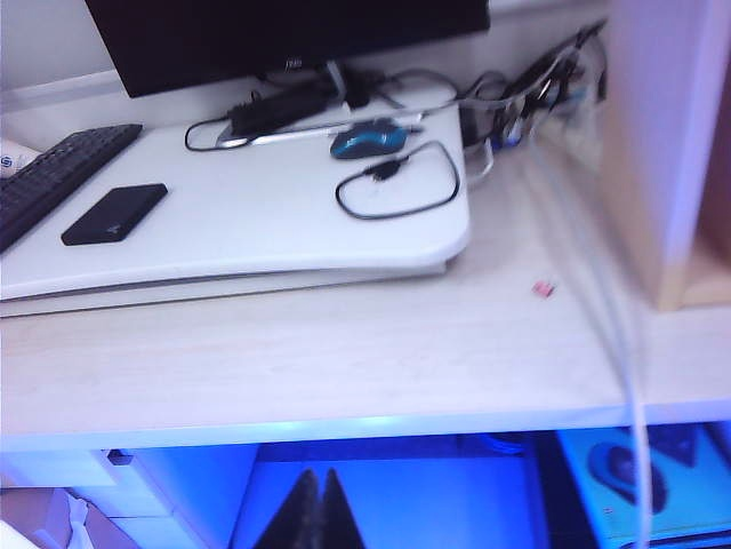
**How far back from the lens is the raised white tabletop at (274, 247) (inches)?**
It's roughly 20.5 inches from the lens.

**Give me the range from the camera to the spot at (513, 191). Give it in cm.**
63.2 centimeters from the camera.

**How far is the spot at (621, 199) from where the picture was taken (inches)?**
Depth: 19.7 inches.

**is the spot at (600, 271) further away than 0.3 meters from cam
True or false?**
true

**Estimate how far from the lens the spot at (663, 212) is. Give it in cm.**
It's 39.7 centimeters away.

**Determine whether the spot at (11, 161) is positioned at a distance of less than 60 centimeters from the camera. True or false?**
false

